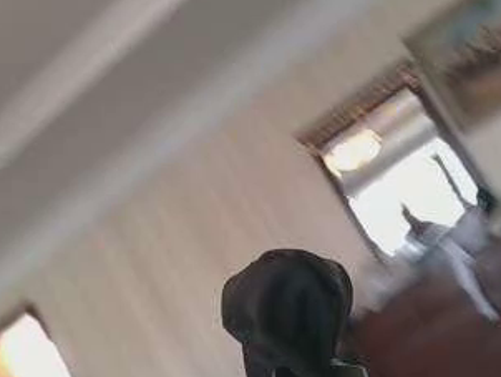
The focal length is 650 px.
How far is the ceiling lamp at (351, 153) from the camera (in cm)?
355.3
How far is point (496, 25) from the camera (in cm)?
327.4
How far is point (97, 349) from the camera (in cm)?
439.5
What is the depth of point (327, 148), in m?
3.623
